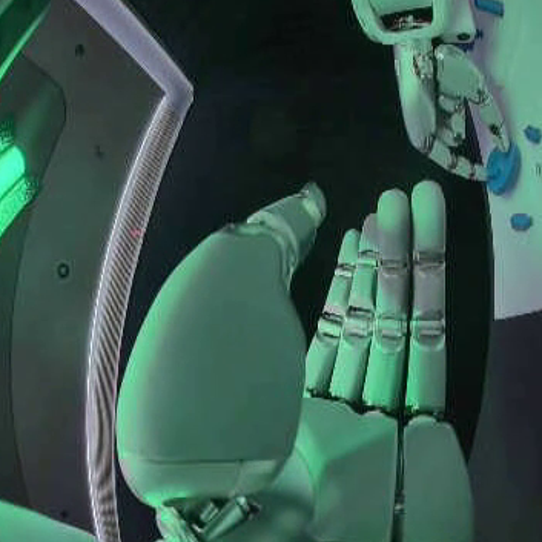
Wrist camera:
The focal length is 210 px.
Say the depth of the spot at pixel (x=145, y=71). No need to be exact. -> 101 centimeters.
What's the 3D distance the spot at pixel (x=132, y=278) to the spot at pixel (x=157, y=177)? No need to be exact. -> 53 centimeters.
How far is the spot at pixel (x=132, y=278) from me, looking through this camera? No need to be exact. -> 110 centimeters.
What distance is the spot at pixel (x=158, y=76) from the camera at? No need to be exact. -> 108 centimeters.
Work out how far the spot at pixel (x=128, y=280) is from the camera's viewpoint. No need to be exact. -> 108 centimeters.
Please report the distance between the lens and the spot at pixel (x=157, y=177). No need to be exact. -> 120 centimeters.
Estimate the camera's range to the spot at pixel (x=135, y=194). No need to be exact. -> 110 centimeters.
